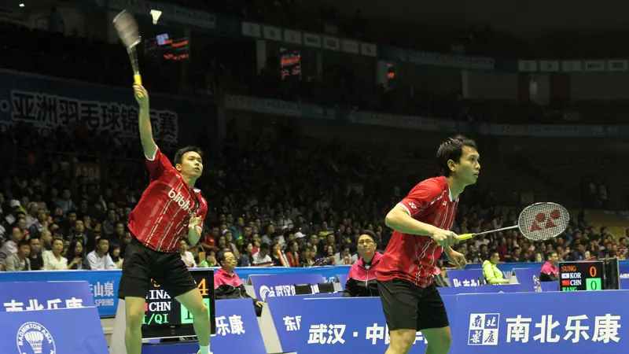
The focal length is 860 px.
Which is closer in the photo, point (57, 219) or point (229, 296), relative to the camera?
point (229, 296)

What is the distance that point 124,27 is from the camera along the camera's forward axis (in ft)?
21.2

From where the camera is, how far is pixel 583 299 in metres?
7.65

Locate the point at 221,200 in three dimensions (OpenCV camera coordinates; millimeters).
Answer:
(-2239, 557, 20766)

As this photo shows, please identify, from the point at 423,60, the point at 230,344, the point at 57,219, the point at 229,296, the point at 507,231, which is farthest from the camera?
the point at 423,60

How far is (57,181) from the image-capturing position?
1714cm

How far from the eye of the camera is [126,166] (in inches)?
797

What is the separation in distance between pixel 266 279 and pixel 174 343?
12.3 feet

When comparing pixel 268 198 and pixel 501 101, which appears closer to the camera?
pixel 268 198

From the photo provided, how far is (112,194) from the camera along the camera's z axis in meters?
18.0

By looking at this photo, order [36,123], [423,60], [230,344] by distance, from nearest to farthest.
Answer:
[230,344] → [36,123] → [423,60]

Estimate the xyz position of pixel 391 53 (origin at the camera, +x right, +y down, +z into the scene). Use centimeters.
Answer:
(280, -448, 3128)

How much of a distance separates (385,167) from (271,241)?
11.6m

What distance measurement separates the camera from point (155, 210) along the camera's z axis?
21.0ft

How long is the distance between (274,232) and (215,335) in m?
9.80

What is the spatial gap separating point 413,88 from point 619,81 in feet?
29.8

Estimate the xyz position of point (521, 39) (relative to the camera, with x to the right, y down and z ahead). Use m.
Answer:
(8.68, -5.75, 36.19)

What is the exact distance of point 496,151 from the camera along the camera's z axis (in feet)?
116

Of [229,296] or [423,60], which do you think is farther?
[423,60]

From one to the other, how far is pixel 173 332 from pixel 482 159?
27.7 m

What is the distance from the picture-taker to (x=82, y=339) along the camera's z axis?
7.39 meters

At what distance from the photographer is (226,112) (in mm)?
26844

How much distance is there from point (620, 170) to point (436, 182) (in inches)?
1235
